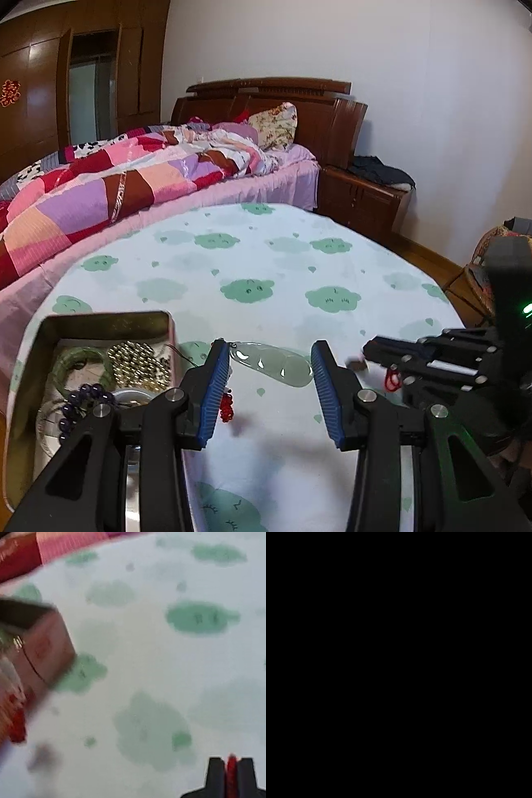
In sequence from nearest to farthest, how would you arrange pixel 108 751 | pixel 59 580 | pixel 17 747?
1. pixel 108 751
2. pixel 17 747
3. pixel 59 580

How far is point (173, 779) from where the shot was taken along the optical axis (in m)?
0.159

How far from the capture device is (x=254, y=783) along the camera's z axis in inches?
3.53

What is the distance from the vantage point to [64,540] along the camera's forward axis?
2.722 feet

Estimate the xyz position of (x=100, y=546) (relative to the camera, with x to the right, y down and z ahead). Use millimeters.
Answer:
(-57, -173, 432)

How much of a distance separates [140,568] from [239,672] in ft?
0.665

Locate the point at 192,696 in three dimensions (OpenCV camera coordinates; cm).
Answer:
(3.9, 2.1, 19.7)

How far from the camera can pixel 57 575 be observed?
0.396 metres

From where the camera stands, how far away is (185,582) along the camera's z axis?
0.990 feet

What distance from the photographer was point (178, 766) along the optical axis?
0.164 m

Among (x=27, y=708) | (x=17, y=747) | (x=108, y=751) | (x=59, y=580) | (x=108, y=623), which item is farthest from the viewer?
(x=59, y=580)

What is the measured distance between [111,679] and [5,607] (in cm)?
15.7

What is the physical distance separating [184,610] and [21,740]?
17.2cm

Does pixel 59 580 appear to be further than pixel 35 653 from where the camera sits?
Yes

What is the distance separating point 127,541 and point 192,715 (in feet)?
1.047

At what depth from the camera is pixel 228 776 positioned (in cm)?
10.3

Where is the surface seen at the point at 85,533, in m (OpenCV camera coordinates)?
(-0.157, -0.372, 0.823)

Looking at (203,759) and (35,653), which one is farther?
(35,653)

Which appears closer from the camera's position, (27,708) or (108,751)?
(108,751)

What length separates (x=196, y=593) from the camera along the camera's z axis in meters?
0.282

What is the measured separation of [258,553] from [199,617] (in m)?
0.129

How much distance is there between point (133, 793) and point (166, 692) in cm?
7.4

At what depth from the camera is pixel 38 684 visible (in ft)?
0.780
